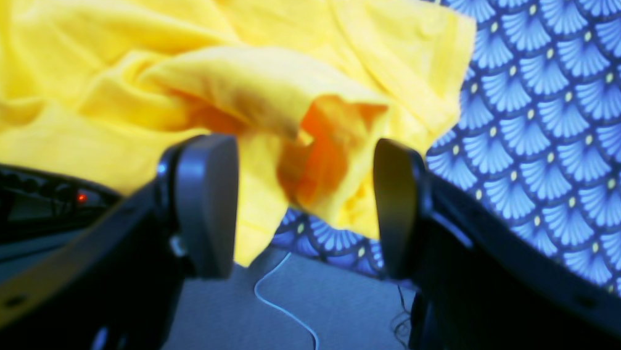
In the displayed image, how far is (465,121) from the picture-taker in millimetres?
210

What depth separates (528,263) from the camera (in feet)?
0.204

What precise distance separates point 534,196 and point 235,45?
197 mm

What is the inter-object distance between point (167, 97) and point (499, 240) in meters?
0.159

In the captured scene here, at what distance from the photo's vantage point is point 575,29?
0.217 metres

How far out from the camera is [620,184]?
8.42 inches

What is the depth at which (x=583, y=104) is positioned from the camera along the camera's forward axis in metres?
0.215

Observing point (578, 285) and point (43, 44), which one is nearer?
point (578, 285)

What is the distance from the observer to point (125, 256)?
0.068 metres

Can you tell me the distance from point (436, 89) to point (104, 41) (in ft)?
0.585

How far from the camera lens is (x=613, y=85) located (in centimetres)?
21.6

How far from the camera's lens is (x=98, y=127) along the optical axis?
168 millimetres

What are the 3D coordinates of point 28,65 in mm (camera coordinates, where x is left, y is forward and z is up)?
(144, 170, 56)

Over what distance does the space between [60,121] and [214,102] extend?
0.078m

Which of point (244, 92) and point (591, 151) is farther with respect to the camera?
point (591, 151)

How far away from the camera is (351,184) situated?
17.7 cm

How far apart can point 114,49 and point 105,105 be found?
3.2 centimetres

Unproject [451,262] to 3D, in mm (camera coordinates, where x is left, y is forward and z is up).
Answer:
(-32, 76, -20)

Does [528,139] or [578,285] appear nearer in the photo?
[578,285]

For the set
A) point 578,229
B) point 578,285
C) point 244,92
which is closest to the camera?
point 578,285

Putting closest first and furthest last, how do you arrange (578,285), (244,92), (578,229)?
1. (578,285)
2. (244,92)
3. (578,229)

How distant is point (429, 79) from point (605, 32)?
0.433ft

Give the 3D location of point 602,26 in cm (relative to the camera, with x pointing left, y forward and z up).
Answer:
(-18.4, 21.7, 9.4)
